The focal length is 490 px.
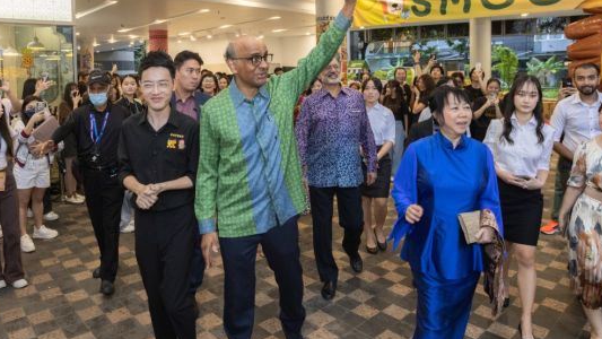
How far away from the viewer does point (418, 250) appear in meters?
2.27

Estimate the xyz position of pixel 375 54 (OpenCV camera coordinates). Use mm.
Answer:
(2904, -4468, 18986)

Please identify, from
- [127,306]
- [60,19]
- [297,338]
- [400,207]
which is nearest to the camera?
[400,207]

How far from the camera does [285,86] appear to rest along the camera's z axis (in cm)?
244

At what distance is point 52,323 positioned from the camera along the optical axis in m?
3.18

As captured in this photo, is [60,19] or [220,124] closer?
[220,124]

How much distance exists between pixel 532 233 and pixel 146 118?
2.26 meters

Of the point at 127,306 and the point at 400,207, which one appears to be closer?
the point at 400,207

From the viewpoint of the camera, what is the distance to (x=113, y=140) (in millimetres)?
3531

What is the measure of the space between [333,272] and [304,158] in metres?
0.85

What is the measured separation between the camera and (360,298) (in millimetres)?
3477

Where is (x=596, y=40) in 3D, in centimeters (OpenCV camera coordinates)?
(341, -149, 562)

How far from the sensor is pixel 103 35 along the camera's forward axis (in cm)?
2125

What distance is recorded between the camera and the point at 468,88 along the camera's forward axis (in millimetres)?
6529

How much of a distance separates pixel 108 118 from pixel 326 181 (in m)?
1.67

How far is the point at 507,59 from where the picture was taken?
1637 centimetres

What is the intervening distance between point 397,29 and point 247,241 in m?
17.1

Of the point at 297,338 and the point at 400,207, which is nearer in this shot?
the point at 400,207

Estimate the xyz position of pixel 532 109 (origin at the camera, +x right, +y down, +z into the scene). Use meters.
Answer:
(1.37, -0.36, 2.89)

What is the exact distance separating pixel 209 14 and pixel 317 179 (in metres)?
13.0

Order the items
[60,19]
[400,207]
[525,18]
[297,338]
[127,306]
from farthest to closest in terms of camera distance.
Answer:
[525,18]
[60,19]
[127,306]
[297,338]
[400,207]

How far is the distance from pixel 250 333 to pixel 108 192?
1702 mm

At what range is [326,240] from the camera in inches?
136
